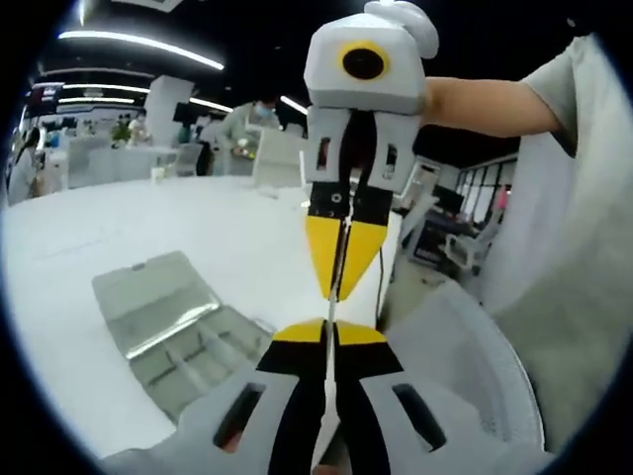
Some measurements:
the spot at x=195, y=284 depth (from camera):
25 cm
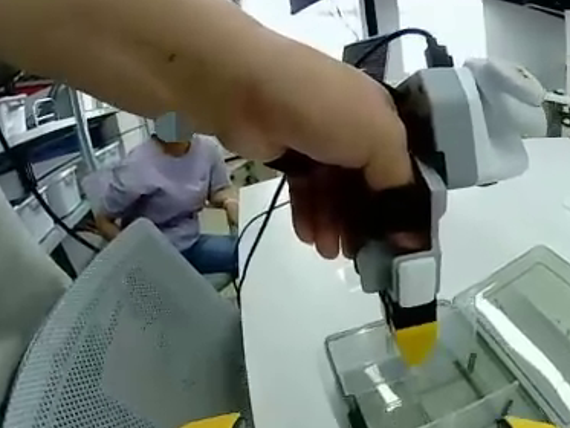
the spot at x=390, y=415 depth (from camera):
21 cm
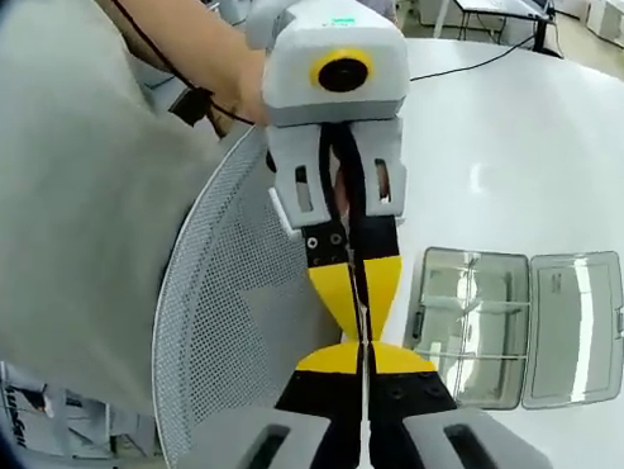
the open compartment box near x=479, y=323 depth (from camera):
24 cm
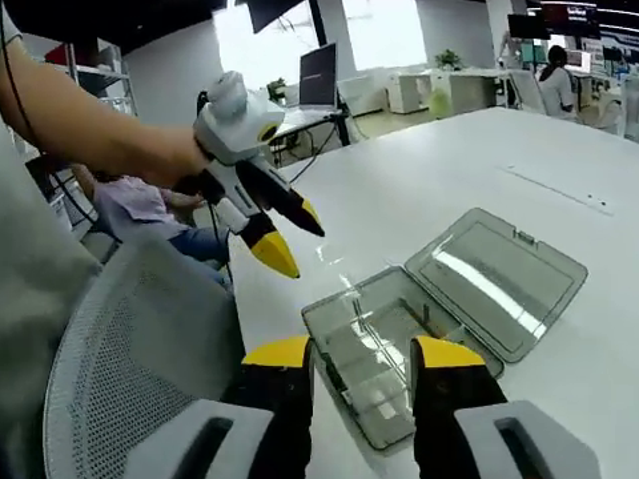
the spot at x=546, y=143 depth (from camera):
57 cm
